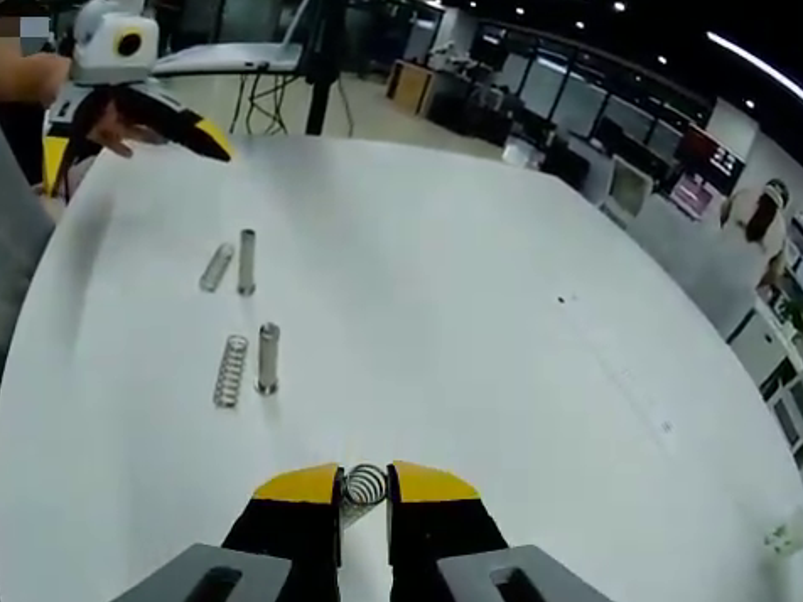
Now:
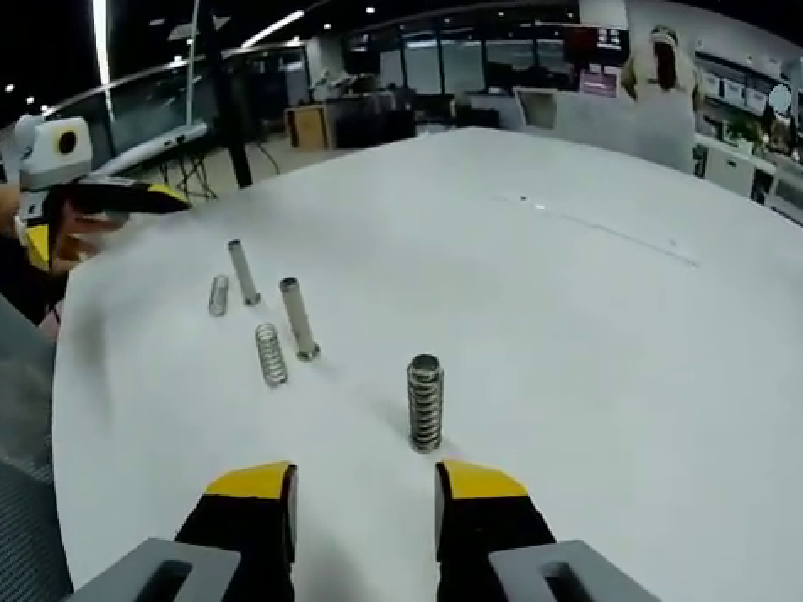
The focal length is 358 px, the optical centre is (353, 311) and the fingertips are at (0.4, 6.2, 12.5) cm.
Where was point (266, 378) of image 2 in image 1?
[216, 394]
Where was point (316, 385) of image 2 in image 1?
[259, 424]
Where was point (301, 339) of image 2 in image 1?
[264, 371]
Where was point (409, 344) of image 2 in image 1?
[364, 426]
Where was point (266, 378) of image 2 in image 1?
[216, 394]
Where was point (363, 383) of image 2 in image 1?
[303, 441]
